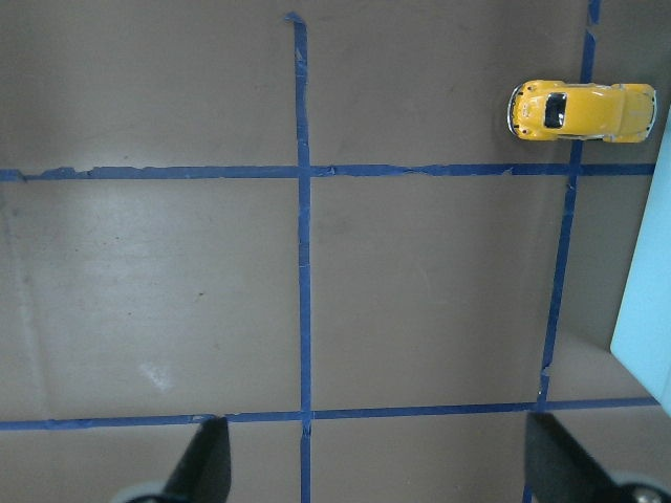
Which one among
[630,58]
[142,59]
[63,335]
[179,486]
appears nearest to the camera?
[179,486]

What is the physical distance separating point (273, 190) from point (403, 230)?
0.394 feet

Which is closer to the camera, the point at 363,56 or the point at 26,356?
the point at 363,56

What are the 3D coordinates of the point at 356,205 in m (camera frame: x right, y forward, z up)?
(0.013, 0.425, 0.037)

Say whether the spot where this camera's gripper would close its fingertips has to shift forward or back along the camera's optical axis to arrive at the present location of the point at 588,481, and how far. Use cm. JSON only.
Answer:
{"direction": "back", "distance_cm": 5.0}

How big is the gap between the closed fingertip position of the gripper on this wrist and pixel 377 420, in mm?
349

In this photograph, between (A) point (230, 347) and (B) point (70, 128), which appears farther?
(A) point (230, 347)

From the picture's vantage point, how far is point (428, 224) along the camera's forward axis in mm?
434

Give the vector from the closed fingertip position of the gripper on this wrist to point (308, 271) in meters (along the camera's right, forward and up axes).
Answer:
(-0.041, 0.280, 0.038)

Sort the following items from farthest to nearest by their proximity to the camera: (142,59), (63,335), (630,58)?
(63,335) → (630,58) → (142,59)

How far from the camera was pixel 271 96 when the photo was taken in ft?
1.298

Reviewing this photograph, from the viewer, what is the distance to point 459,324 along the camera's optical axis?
0.464 m

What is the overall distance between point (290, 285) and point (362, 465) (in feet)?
0.698

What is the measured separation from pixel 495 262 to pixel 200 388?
304mm

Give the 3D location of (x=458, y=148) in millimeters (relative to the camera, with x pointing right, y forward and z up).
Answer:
(101, 417, 86)

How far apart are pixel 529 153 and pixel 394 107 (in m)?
0.126

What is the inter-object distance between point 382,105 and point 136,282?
26.5 centimetres

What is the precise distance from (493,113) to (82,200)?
356 millimetres

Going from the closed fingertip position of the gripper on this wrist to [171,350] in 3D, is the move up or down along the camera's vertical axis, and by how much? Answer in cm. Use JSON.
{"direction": "down", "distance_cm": 3.6}

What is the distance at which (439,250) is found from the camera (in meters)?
0.442

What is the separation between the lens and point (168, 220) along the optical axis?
41.9cm

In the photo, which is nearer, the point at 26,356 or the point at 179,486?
the point at 179,486

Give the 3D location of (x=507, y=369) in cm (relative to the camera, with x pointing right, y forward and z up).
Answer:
(16.5, 48.1, -12.0)

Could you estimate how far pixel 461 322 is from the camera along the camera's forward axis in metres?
0.463

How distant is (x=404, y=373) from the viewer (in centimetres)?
47.5

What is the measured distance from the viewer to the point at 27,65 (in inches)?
14.86

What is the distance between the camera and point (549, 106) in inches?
15.04
